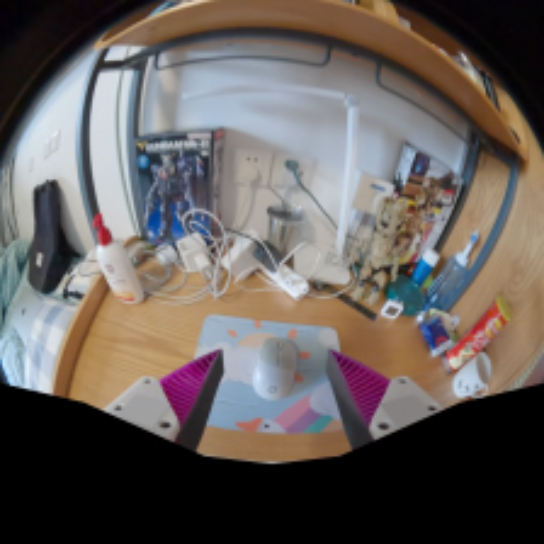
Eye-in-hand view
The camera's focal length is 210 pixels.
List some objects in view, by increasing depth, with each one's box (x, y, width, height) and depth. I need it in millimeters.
white computer mouse: [253, 338, 46, 63], 276 mm
blue mouse pad: [194, 316, 148, 119], 285 mm
white pump bottle: [92, 214, 51, 90], 311 mm
Gundam model box: [134, 129, 89, 116], 380 mm
robot model figure: [143, 151, 61, 89], 386 mm
blue snack packet: [418, 316, 36, 41], 388 mm
robot model figure: [350, 197, 60, 109], 430 mm
white power strip: [260, 265, 48, 36], 432 mm
metal cup: [267, 206, 37, 49], 443 mm
white desk lamp: [182, 85, 177, 199], 502 mm

